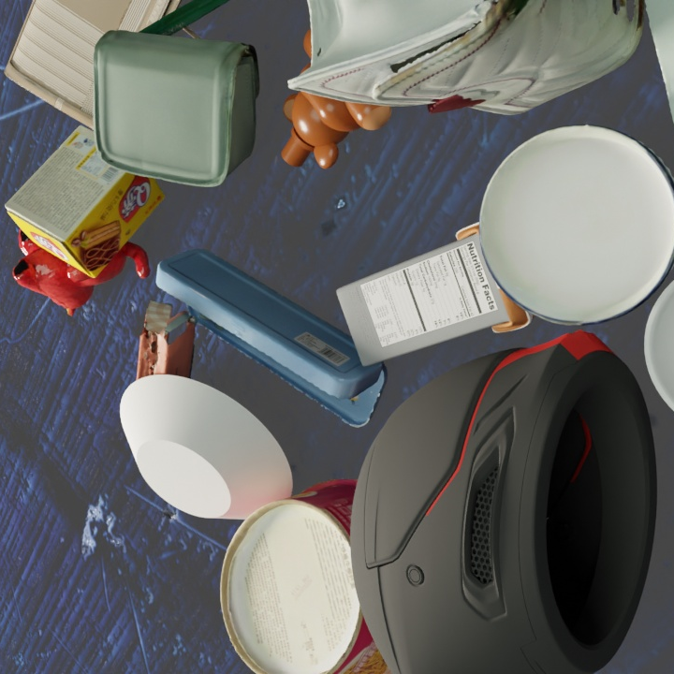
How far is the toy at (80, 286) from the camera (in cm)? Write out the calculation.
Opposite edges: (16, 263), (148, 275)
Physical size ≈ 12.9 cm
Size in pixels = sqrt((148 - 16)^2 + (275 - 263)^2) = 133 px
Focal length ≈ 860 px
Distance = focal length * physical size / size in pixels = 860 * 12.9 / 133 = 83.4 cm
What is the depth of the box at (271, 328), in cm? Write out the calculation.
Opposite edges: (166, 258), (378, 401)
Physical size ≈ 20.9 cm
Size in pixels = sqrt((378 - 166)^2 + (401 - 258)^2) = 256 px
Distance = focal length * physical size / size in pixels = 860 * 20.9 / 256 = 70.2 cm
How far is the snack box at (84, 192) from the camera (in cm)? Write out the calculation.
Opposite edges: (93, 133), (16, 226)
Physical size ≈ 10.7 cm
Size in pixels = sqrt((93 - 16)^2 + (226 - 133)^2) = 121 px
Distance = focal length * physical size / size in pixels = 860 * 10.7 / 121 = 76.0 cm
